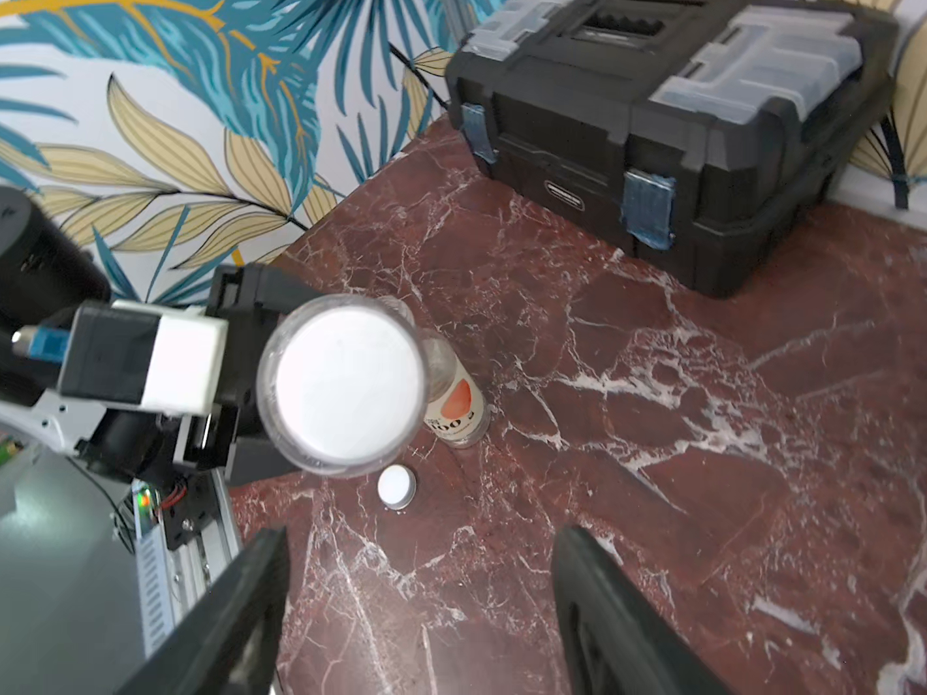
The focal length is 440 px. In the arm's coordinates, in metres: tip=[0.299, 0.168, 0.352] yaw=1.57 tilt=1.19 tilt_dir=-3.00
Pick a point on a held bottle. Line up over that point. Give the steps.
Held bottle: pixel (337, 464)
Going straight down, the gripper lands at: (561, 655)
Offset right in the image ~ -0.023 m
Offset up in the image ~ 0.019 m
Image right, in the arm's axes = (cos(yaw), sin(yaw)) = (cos(1.57), sin(1.57)) = (0.001, 1.000)
Image up, in the arm's axes = (-sin(yaw), cos(yaw)) = (-1.000, 0.001)
Move = offset right * image right + offset up * image up = -0.023 * (0.001, 1.000) + 0.019 * (-1.000, 0.001) = (-0.019, -0.023) m
Target = tip + move = (0.299, 0.168) + (-0.019, -0.023) = (0.280, 0.145) m
Length of the move = sqrt((-0.019)**2 + (-0.023)**2) = 0.030 m
Lined up before moving (within 0.02 m)? 0.030 >= 0.02, so no
